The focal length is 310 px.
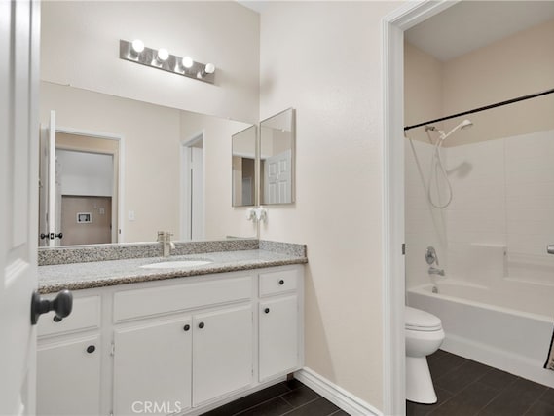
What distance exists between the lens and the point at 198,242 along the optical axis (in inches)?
87.7

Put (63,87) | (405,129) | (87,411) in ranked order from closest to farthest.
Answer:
(87,411), (63,87), (405,129)

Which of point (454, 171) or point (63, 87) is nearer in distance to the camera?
point (63, 87)

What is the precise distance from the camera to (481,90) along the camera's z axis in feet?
9.63

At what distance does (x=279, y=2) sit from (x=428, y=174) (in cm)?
204

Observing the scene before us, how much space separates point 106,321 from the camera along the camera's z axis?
4.46ft

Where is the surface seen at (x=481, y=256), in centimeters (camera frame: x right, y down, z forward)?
(191, 46, 293)

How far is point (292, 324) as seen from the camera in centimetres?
201

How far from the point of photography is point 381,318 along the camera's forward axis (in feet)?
5.36

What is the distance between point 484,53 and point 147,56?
2955mm

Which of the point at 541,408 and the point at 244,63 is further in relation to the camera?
the point at 244,63

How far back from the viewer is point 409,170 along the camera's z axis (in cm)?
284

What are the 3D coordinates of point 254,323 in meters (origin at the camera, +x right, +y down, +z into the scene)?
(-0.13, 0.69, 1.82)

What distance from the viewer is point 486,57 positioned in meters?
2.90

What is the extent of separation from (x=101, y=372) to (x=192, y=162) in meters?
1.42

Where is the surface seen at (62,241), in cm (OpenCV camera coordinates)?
(-123, 19, 173)

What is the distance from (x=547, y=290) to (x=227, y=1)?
11.2 feet

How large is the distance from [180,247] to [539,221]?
115 inches

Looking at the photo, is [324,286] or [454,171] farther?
[454,171]

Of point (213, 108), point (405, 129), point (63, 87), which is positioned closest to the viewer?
point (63, 87)

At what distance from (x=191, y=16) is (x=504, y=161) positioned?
2.91 metres

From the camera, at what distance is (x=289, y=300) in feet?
6.55

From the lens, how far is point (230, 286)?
5.66ft
